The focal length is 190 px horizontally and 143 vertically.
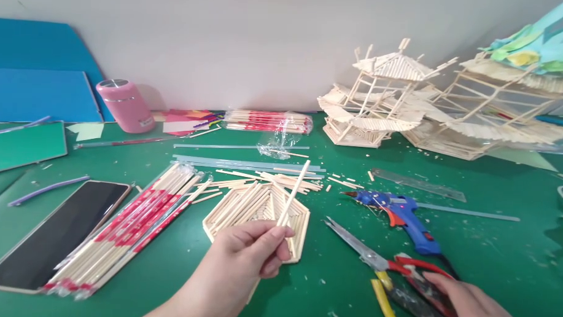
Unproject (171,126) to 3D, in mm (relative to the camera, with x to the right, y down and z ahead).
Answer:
(-263, -103, 426)

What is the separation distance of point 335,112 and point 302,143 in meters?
0.118

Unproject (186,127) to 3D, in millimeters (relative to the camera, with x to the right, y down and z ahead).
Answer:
(-229, -98, 431)

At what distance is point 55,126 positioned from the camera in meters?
0.368

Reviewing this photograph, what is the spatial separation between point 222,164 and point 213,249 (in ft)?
0.730

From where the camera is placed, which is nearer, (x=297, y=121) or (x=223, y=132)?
(x=223, y=132)

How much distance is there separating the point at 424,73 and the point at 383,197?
0.284 metres

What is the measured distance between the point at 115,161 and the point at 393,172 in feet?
1.849

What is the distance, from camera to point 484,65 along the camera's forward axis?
37.3 cm

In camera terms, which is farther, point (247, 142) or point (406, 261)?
point (247, 142)

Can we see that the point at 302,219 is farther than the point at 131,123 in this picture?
No

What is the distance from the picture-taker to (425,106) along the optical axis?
461 millimetres

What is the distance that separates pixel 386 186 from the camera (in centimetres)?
41.7

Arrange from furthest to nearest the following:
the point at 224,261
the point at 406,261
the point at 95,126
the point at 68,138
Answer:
the point at 95,126
the point at 68,138
the point at 406,261
the point at 224,261

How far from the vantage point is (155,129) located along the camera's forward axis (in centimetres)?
41.4

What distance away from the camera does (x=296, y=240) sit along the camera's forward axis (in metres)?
0.299

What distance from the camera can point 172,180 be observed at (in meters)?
0.322

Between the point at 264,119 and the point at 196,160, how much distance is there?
0.693 ft

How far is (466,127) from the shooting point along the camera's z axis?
42.0cm

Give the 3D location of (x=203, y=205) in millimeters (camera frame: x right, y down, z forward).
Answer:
(-127, 99, 318)

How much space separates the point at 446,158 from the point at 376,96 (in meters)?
0.260

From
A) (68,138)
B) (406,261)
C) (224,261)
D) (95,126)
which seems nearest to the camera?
(224,261)

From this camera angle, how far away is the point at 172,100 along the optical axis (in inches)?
18.36
